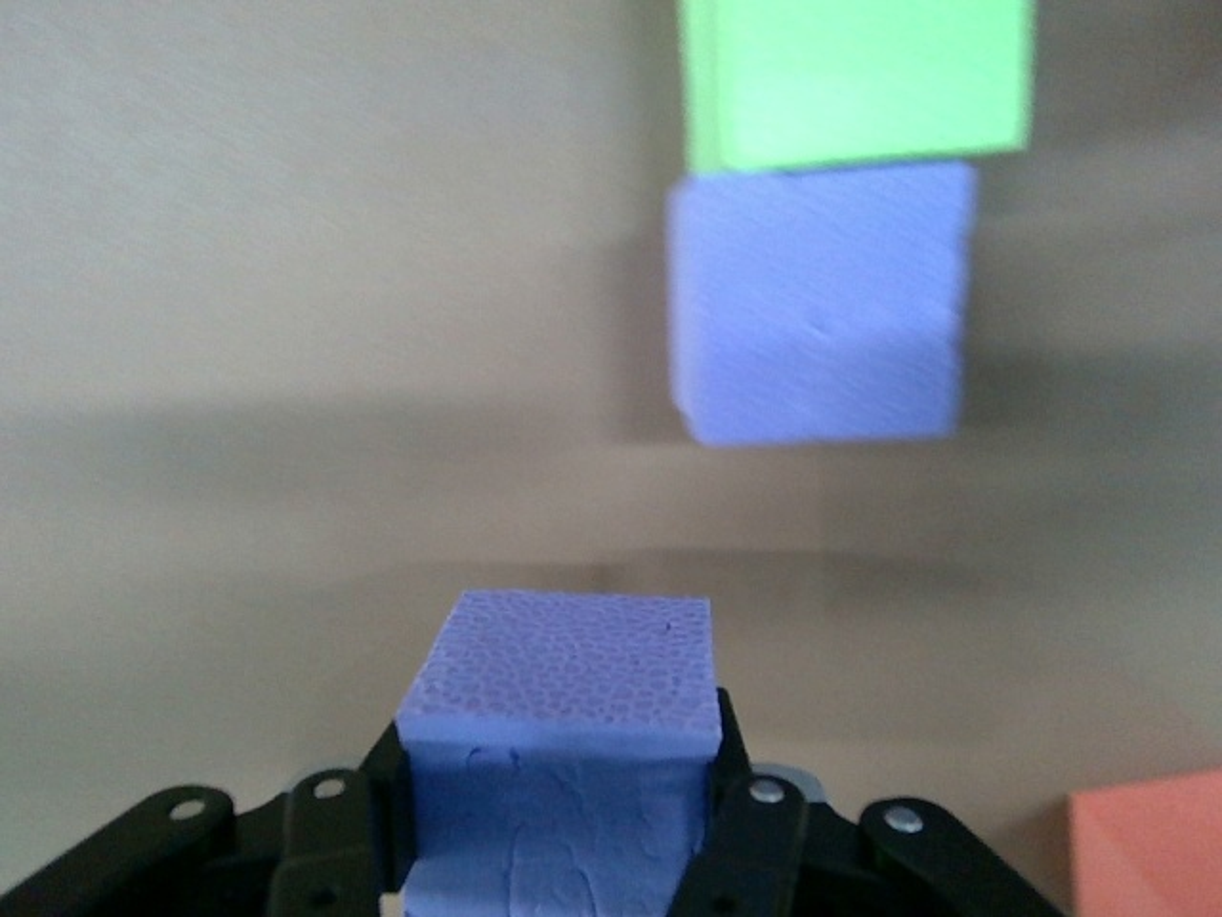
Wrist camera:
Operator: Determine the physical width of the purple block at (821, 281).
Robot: 64 millimetres
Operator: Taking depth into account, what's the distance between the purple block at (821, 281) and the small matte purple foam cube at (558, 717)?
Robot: 104 millimetres
